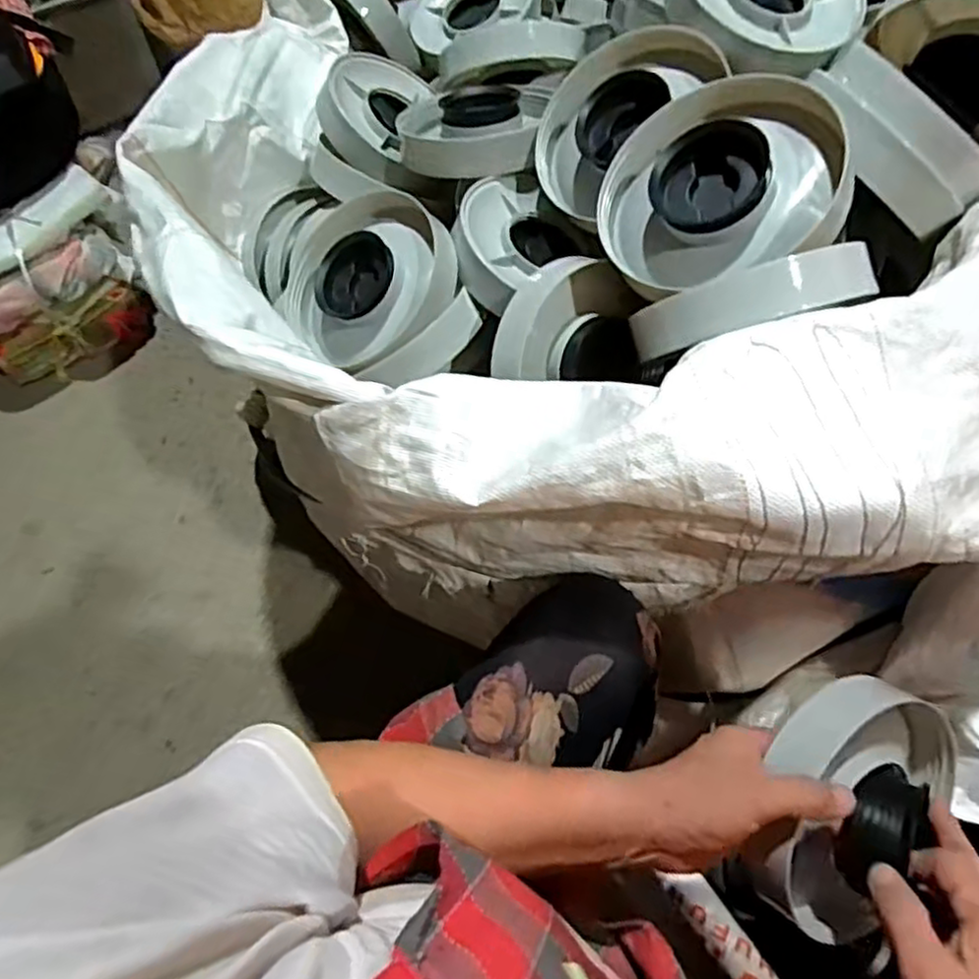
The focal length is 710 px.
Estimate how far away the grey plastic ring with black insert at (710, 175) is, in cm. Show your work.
Edges: (597, 222), (848, 140)
Actual span ≈ 17.8 cm
Span in pixels = √((848 − 597)² + (222 − 140)²) = 264 px
Distance from the camera = focal length × actual span ÷ span in pixels = 710 × 17.8 ÷ 264 = 47.9 cm
